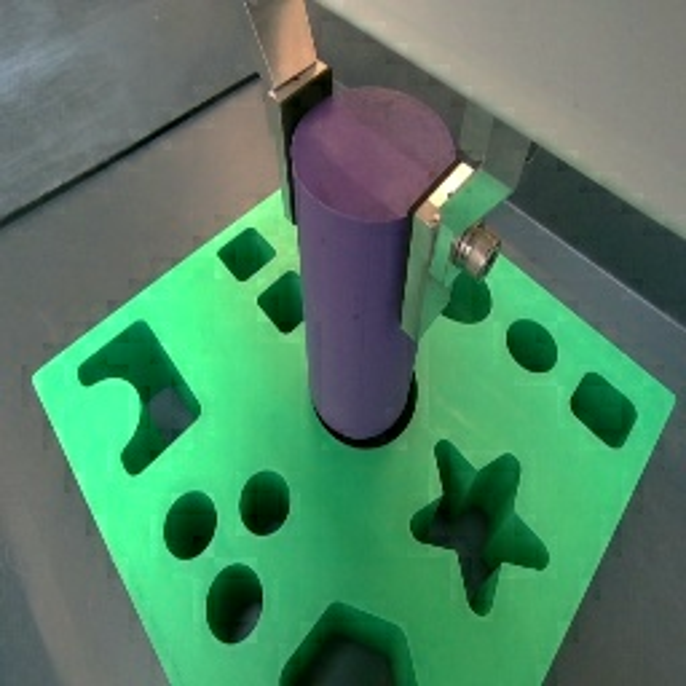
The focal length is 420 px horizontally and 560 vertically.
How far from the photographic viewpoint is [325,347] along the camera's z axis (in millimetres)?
149

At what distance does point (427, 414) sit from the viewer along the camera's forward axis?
0.199 meters

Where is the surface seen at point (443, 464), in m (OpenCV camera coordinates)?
(0.052, 0.045, 0.203)

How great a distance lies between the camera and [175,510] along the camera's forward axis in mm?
180

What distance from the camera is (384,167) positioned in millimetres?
119

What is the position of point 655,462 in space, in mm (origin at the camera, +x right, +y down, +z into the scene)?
(187, 52, 242)

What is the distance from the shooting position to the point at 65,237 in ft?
1.057

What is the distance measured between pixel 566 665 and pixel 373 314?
0.545 ft

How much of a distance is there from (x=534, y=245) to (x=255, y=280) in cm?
22.1

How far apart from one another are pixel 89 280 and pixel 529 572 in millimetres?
308

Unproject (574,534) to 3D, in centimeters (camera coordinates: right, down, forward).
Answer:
(10.0, 6.0, 17.3)

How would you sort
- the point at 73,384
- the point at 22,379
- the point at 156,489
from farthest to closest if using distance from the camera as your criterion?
the point at 22,379
the point at 73,384
the point at 156,489

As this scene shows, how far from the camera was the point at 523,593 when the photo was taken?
16.2cm

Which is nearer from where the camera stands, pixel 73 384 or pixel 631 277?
pixel 73 384

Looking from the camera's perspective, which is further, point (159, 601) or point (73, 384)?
point (73, 384)

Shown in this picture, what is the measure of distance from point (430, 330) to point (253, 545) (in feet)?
0.391

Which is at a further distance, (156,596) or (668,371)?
(668,371)

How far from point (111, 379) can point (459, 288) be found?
0.200m

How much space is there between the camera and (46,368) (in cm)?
20.8

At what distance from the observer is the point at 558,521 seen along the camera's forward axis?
0.575ft

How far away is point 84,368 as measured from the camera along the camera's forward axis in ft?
0.695

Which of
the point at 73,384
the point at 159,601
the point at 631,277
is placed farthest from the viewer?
the point at 631,277

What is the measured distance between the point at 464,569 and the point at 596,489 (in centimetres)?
6.9
